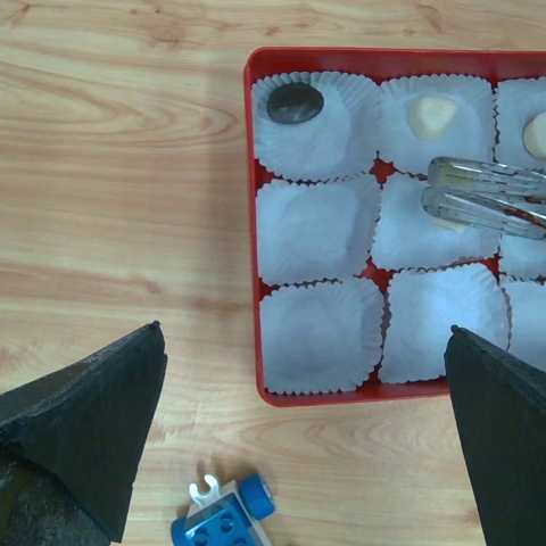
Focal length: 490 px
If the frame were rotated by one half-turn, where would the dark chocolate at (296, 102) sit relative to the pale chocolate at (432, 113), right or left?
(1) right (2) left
(1)
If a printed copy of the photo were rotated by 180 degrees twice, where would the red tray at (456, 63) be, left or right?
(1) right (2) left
(1)
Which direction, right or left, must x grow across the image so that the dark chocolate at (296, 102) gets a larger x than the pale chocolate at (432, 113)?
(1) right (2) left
(2)
